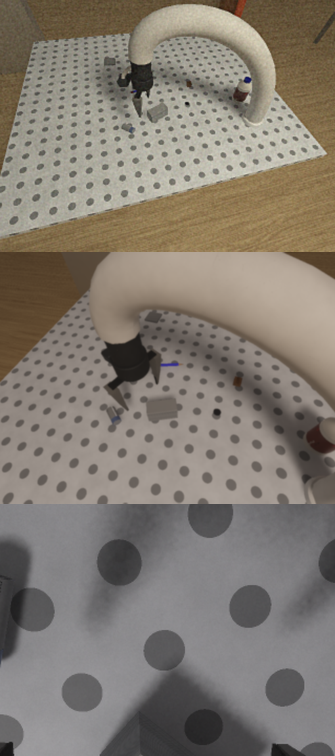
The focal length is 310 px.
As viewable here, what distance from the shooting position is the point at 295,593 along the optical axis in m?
0.186

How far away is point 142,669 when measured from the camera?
0.598ft

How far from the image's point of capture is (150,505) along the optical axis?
0.171 metres

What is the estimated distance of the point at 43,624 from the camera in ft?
0.567

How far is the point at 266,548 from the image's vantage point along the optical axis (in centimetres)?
18.1
